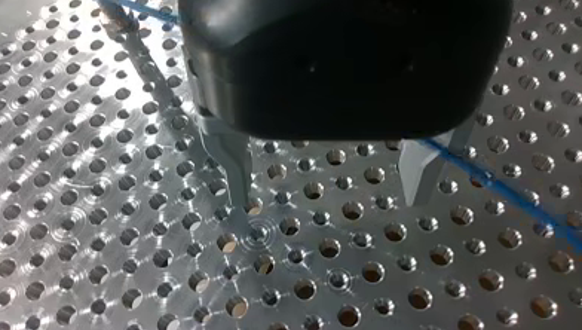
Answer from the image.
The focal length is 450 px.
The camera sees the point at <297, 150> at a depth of 0.21 metres.
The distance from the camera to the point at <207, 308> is 0.18 metres.
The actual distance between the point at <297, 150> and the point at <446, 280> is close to 0.09 metres.
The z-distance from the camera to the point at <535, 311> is 0.17 metres.
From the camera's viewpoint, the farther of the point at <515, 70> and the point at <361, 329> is the point at <515, 70>.
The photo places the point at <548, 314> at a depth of 0.17 metres.
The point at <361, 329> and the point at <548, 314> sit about 0.07 metres from each other.
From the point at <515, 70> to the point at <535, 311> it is 0.11 metres.
